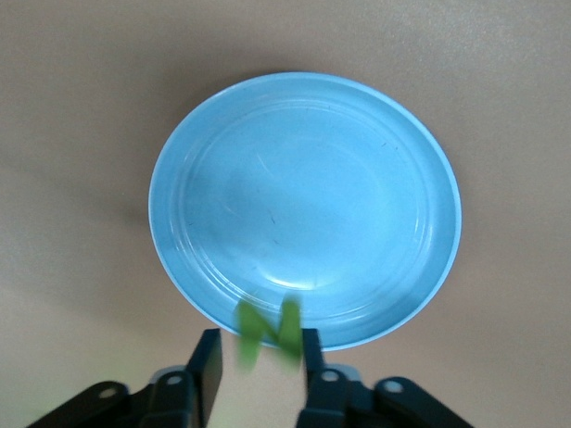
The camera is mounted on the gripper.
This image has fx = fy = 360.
Question: What's the distance from my viewpoint to the surface at (551, 309)?
Options: 6.1 cm | 52.6 cm | 12.5 cm | 25.7 cm
Answer: 25.7 cm

Question: What distance is the surface at (317, 421) from the camera at?
Options: 8.8 cm | 14.3 cm | 5.4 cm
Answer: 8.8 cm

Question: What depth does the camera see the surface at (348, 169) at?
Options: 48.8 cm | 10.5 cm | 22.6 cm | 105.3 cm
Answer: 22.6 cm

Question: Am I right that the surface at (260, 317) is closer to the camera than the surface at (471, 18), or not?
Options: Yes | No
Answer: No

Question: Let me know the depth of the surface at (142, 268).
Options: 13.9 cm | 28.6 cm
Answer: 28.6 cm

Question: Tell me how far into the scene the surface at (199, 307) sits, measured from the camera.
Options: 54.0 cm | 26.4 cm
Answer: 26.4 cm

Question: Please compute the straight-line distance between the surface at (142, 268) and the surface at (471, 18).
Options: 4.5 cm | 15.1 cm | 27.6 cm | 8.3 cm
Answer: 27.6 cm

